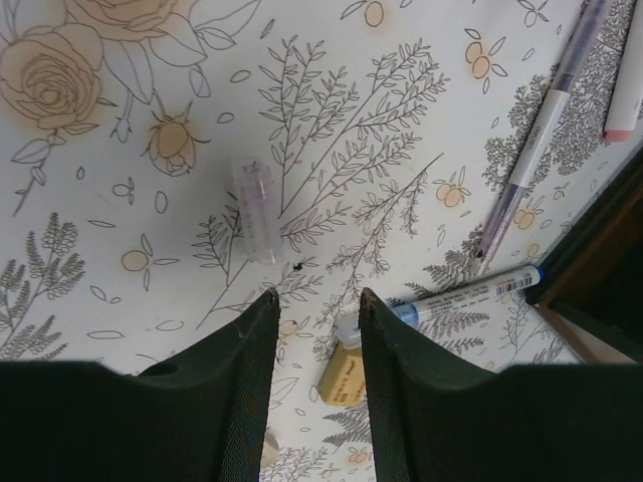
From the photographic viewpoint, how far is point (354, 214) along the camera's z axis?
0.18 meters

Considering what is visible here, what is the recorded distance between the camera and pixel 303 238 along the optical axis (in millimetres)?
177

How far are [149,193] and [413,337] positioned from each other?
0.11 meters

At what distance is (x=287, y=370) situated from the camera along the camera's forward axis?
20.3 centimetres

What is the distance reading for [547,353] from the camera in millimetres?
295

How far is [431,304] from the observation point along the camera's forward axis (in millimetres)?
211

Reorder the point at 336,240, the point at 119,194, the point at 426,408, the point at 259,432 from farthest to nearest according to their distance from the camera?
1. the point at 336,240
2. the point at 119,194
3. the point at 259,432
4. the point at 426,408

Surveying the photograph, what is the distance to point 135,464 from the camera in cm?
4.4

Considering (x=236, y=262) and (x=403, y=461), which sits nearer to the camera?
(x=403, y=461)

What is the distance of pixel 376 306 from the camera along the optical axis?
0.12 m

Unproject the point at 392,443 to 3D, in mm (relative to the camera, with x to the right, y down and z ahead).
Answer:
(13, 38, 74)

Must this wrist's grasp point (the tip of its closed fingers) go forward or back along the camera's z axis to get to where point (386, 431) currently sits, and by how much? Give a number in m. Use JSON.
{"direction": "back", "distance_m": 0.067}

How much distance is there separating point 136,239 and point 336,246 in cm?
8.5

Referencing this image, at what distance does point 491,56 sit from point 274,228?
0.12m

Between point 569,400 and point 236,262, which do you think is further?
point 236,262

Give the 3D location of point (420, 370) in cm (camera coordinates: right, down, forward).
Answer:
(1.9, 2.4, 7.5)

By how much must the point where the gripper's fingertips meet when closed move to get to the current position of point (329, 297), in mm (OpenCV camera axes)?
(5, 7, 46)

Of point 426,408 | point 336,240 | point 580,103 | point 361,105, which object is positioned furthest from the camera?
point 580,103

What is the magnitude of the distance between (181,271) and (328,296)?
71 millimetres

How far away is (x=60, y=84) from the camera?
122 millimetres

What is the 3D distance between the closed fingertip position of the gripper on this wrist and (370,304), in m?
0.03

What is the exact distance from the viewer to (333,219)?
17.8 cm

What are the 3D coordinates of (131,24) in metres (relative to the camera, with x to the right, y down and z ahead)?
(-0.060, -0.069, 0.123)

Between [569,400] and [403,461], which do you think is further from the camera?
[403,461]

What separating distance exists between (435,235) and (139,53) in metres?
0.15

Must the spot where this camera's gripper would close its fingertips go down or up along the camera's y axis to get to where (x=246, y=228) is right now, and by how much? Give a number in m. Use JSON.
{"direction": "up", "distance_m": 0.026}

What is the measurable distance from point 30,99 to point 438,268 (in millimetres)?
190
